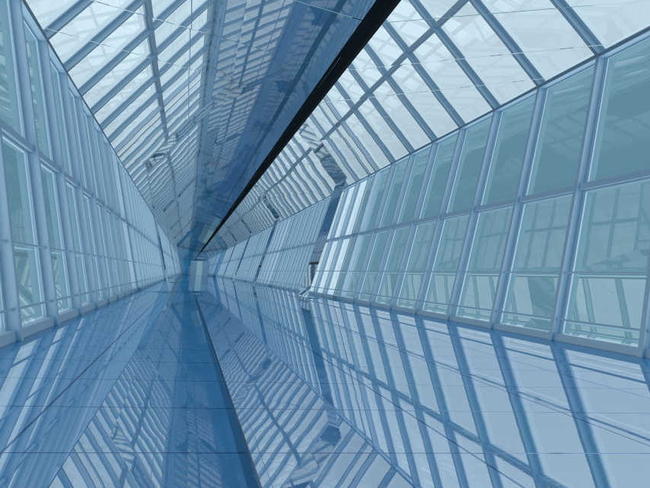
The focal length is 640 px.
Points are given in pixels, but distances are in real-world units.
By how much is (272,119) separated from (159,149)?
25.7 ft

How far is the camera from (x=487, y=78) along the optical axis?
1116 centimetres

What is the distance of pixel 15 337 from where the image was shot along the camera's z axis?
6.91m

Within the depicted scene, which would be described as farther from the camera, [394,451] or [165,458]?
[394,451]

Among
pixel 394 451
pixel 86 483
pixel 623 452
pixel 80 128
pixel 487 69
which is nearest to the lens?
pixel 86 483

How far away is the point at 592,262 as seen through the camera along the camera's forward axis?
3813cm

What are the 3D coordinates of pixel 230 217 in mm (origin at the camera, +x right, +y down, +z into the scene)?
(-5278, -1465, 37129)

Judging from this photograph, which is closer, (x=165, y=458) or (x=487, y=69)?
(x=165, y=458)

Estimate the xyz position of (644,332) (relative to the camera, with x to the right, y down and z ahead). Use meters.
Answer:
(3.73, 0.95, 8.28)

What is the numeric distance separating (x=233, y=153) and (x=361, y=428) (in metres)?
14.2

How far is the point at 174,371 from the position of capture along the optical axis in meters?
5.42

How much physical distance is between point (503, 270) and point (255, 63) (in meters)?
5.95

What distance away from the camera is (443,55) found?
357 inches

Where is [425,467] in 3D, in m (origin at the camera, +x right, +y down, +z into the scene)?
(0.41, 0.87, 3.09)

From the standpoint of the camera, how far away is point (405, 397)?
4.78 metres

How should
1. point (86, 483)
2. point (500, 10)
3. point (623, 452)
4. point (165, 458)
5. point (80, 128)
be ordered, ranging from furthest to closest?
1. point (80, 128)
2. point (500, 10)
3. point (623, 452)
4. point (165, 458)
5. point (86, 483)

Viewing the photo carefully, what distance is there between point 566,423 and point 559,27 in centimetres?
613

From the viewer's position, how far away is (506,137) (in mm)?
38088

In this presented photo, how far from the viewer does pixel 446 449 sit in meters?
3.42

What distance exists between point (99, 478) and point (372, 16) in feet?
19.3

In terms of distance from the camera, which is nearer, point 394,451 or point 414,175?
point 394,451

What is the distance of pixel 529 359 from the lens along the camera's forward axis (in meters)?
7.44

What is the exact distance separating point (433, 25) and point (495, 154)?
31.0 meters
